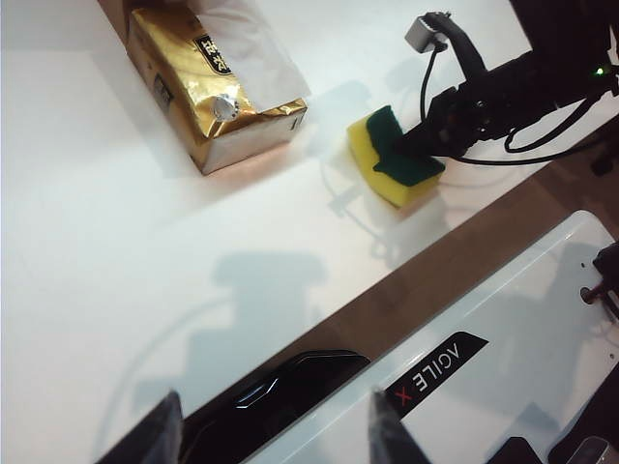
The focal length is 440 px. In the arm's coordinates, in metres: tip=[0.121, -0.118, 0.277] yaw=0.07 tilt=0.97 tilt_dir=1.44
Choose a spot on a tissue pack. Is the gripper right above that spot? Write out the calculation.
Tissue pack: pixel (179, 62)
Where the gripper would land: (200, 428)
Offset right in the image ≈ -0.056 m
Offset up in the image ≈ 0.267 m
Image right, in the arm's axes = (cos(yaw), sin(yaw)) = (cos(0.07), sin(0.07)) = (0.998, 0.070)
Image up, in the arm's axes = (-sin(yaw), cos(yaw)) = (-0.070, 0.998)
Move = offset right × image right + offset up × image up = -0.056 × (0.998, 0.070) + 0.267 × (-0.070, 0.998) = (-0.075, 0.263) m
New position = tip + move = (0.121, -0.118) + (-0.075, 0.263) = (0.046, 0.145) m
Distance to move = √((-0.075)² + 0.263²) = 0.273 m
Lined up (within 0.02 m)? 0.273 ≥ 0.02, so no
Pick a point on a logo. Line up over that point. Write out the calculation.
Logo: pixel (413, 387)
Where the gripper would land: (200, 428)
Offset right in the image ≈ 0.180 m
Offset up in the image ≈ 0.038 m
Image right, in the arm's axes = (cos(yaw), sin(yaw)) = (cos(0.07), sin(0.07)) = (0.998, 0.070)
Image up, in the arm's axes = (-sin(yaw), cos(yaw)) = (-0.070, 0.998)
Move = offset right × image right + offset up × image up = 0.180 × (0.998, 0.070) + 0.038 × (-0.070, 0.998) = (0.177, 0.051) m
New position = tip + move = (0.121, -0.118) + (0.177, 0.051) = (0.298, -0.067) m
Distance to move = √(0.177² + 0.051²) = 0.184 m
Already lined up (within 0.02 m)? 0.184 ≥ 0.02, so no
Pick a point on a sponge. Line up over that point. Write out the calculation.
Sponge: pixel (400, 178)
Where the gripper would land: (200, 428)
Offset right in the image ≈ 0.166 m
Offset up in the image ≈ 0.236 m
Image right, in the arm's axes = (cos(yaw), sin(yaw)) = (cos(0.07), sin(0.07)) = (0.998, 0.070)
Image up, in the arm's axes = (-sin(yaw), cos(yaw)) = (-0.070, 0.998)
Move = offset right × image right + offset up × image up = 0.166 × (0.998, 0.070) + 0.236 × (-0.070, 0.998) = (0.149, 0.247) m
New position = tip + move = (0.121, -0.118) + (0.149, 0.247) = (0.270, 0.129) m
Distance to move = √(0.149² + 0.247²) = 0.288 m
Already lined up (within 0.02 m)? 0.288 ≥ 0.02, so no
